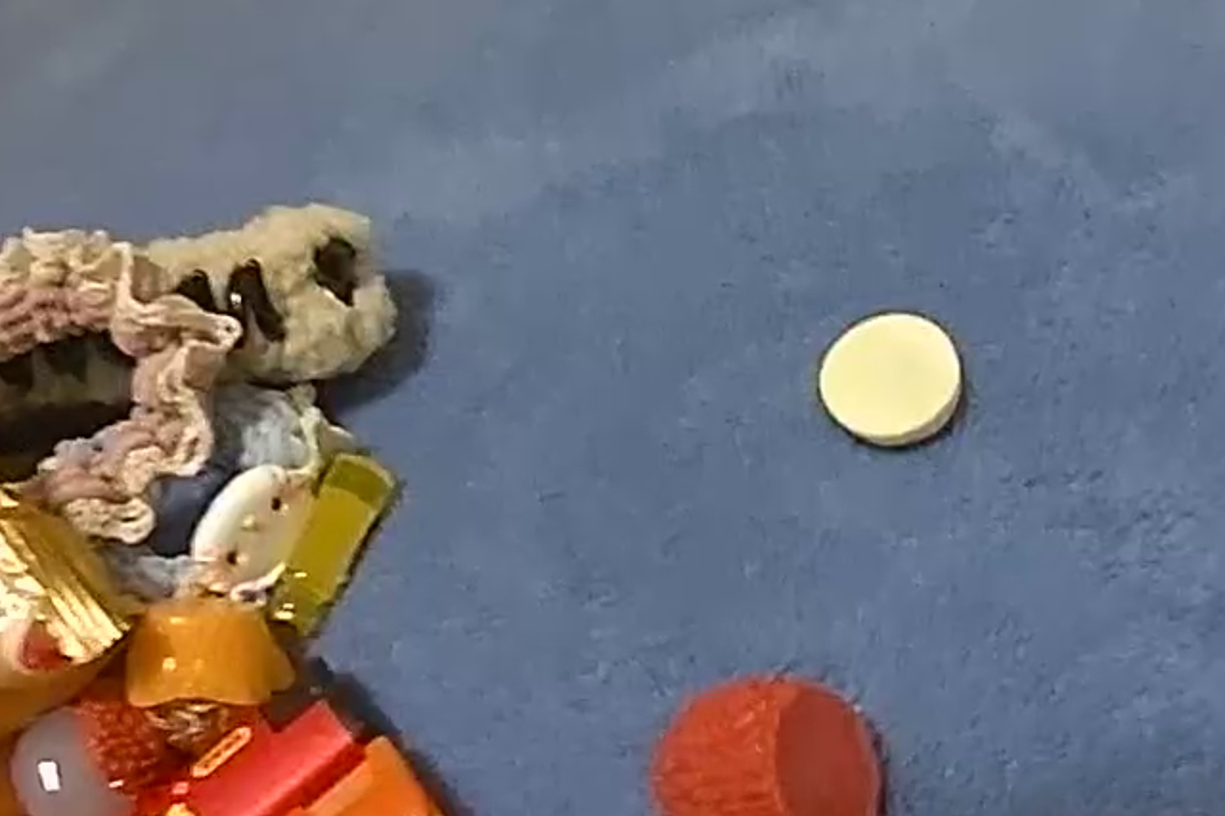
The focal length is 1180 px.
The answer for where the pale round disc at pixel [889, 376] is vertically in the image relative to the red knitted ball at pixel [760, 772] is up.
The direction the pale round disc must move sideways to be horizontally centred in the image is left.
